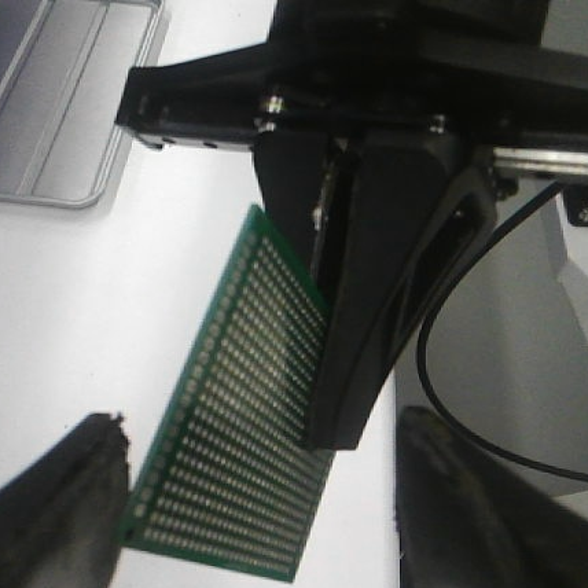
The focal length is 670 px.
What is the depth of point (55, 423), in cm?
34.7
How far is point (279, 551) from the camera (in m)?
0.159
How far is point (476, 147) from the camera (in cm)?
14.0
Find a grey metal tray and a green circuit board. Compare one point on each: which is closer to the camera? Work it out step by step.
Grey metal tray: at (8, 122), depth ≈ 46.6 cm
Green circuit board: at (228, 488), depth ≈ 13.1 cm
Comparison: 13.1 < 46.6
Closer: green circuit board
